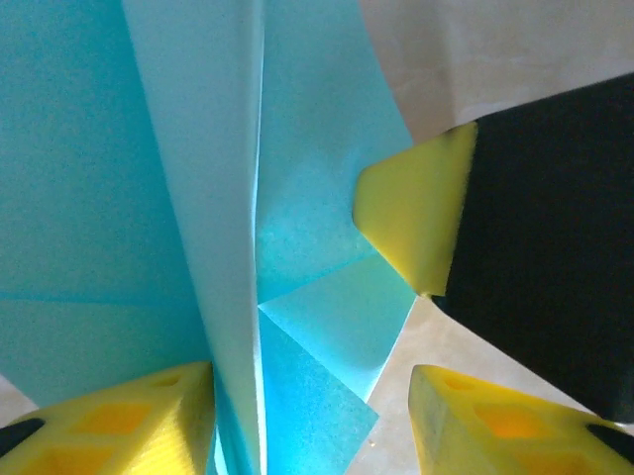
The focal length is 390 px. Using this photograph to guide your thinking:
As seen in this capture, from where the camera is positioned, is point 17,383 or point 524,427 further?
point 17,383

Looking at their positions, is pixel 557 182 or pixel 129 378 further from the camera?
pixel 129 378

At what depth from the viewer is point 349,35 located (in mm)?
102

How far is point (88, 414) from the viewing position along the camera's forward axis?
2.65 inches

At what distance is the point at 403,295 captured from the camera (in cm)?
12.1

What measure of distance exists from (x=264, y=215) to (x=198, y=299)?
28mm

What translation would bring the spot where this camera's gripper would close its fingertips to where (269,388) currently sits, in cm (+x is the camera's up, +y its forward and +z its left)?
(-0.8, 1.6, 1.2)

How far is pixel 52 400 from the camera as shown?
0.316 ft

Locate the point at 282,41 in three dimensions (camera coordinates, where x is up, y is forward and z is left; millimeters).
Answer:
(50, 97, 7)

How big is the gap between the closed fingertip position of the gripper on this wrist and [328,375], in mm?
24

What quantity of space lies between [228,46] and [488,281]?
0.258 ft

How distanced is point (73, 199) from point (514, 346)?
0.097 m

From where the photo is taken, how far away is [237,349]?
106mm

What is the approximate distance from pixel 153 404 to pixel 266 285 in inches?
1.75

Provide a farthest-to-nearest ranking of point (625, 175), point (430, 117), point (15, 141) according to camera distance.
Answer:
point (430, 117)
point (15, 141)
point (625, 175)

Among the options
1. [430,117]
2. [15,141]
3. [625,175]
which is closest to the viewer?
[625,175]

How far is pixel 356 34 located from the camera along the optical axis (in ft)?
0.335

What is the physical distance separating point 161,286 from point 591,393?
9.2 cm

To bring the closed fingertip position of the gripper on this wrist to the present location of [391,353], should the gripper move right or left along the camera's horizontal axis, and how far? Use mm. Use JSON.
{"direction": "right", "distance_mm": 25}

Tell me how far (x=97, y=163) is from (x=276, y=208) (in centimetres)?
4.4

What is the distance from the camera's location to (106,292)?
96 millimetres

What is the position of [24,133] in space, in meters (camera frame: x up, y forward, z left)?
(0.024, 0.085, 0.063)

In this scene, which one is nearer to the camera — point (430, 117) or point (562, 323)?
point (562, 323)

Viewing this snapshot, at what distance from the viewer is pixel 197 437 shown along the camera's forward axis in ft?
0.262

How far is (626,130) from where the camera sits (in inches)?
2.20

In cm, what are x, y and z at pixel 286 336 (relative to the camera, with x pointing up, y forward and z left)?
(-2.7, 11.1, 0.7)

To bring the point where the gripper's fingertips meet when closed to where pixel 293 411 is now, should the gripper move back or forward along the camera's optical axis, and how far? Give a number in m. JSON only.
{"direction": "forward", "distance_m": 0.020}
